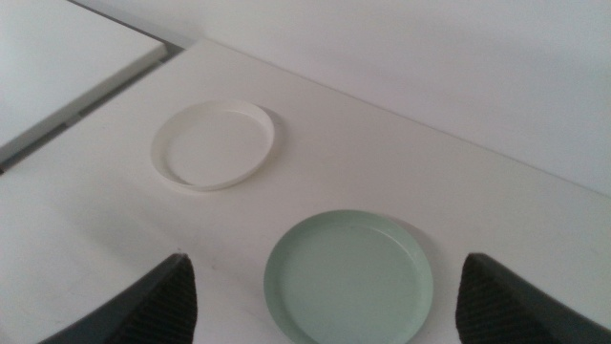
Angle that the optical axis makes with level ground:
49 deg
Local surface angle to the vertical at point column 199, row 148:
90 deg
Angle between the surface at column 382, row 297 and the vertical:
90 deg
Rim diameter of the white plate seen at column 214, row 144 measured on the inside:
7 inches
